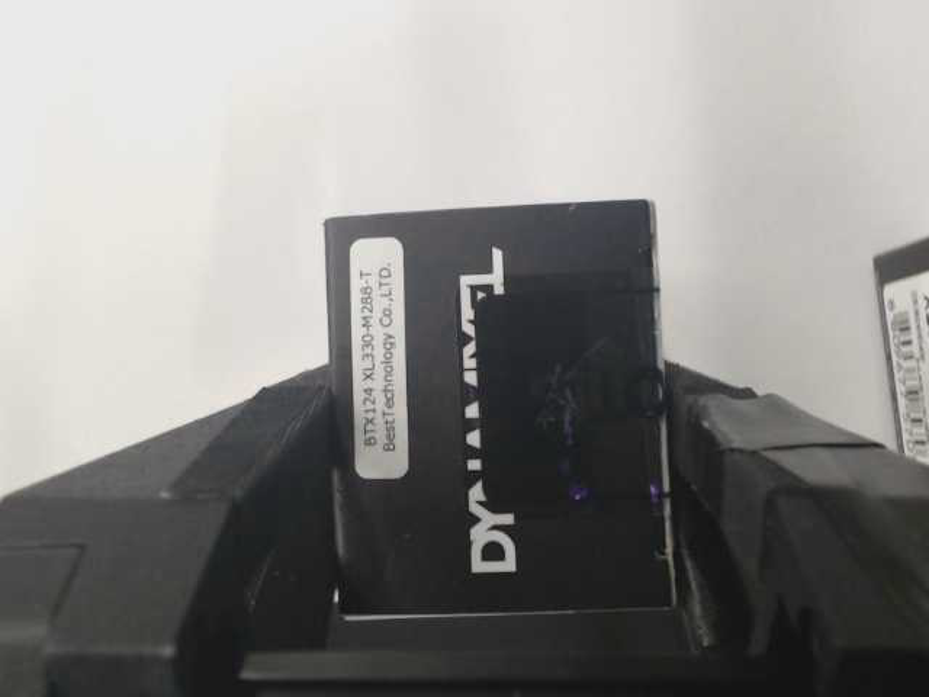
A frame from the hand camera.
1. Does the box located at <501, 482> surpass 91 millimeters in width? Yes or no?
No
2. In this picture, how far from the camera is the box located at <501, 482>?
12.7 centimeters
